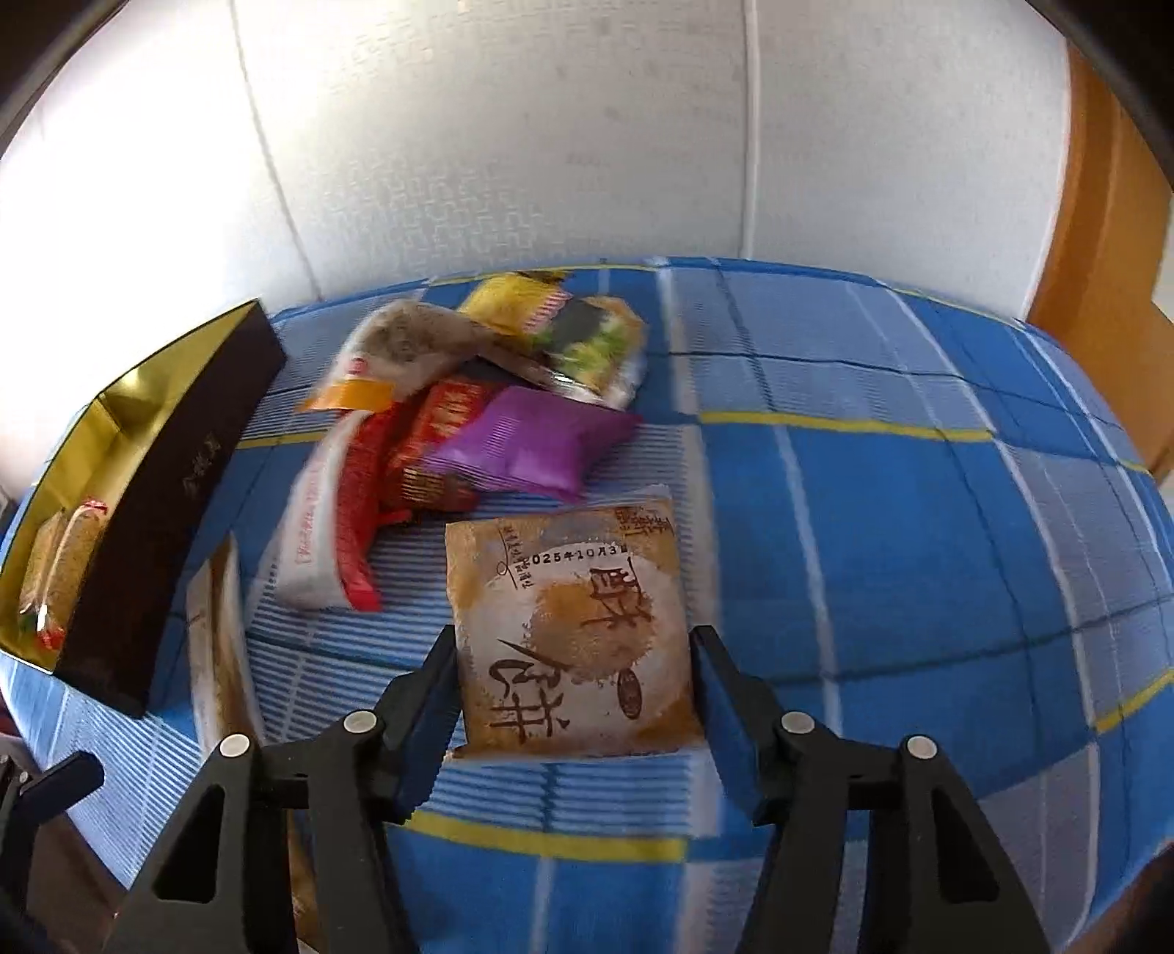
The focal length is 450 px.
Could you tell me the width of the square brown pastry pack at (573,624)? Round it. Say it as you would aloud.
six centimetres
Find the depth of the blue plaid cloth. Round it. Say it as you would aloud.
twelve centimetres
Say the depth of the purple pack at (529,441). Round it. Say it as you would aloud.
thirteen centimetres
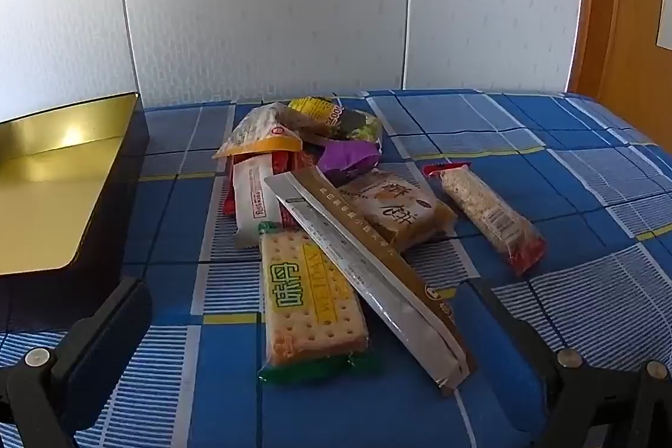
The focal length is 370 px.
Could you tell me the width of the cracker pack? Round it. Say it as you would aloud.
five centimetres
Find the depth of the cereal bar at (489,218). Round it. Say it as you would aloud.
twenty-three centimetres
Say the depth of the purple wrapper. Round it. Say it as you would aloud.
twenty-nine centimetres
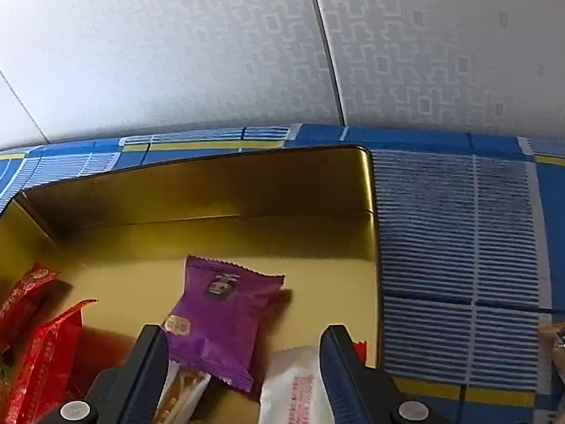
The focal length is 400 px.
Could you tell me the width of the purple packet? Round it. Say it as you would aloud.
five centimetres
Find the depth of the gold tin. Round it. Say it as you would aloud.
twenty-eight centimetres
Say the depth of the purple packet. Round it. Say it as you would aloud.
twenty-one centimetres
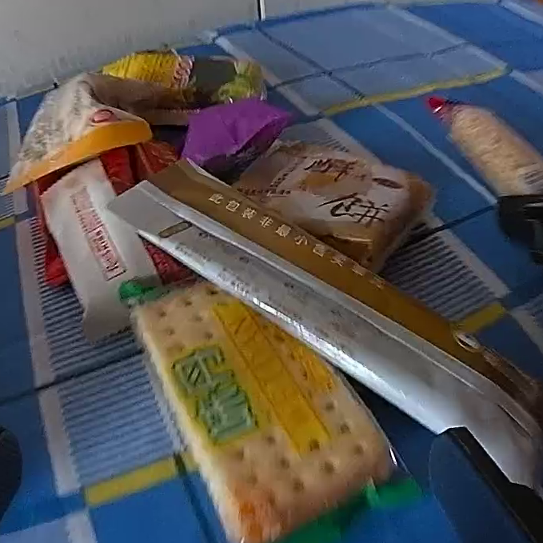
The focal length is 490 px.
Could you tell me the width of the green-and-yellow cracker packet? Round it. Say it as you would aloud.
five centimetres
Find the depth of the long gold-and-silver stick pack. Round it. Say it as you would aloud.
fifteen centimetres
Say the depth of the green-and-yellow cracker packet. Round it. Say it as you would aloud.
fourteen centimetres
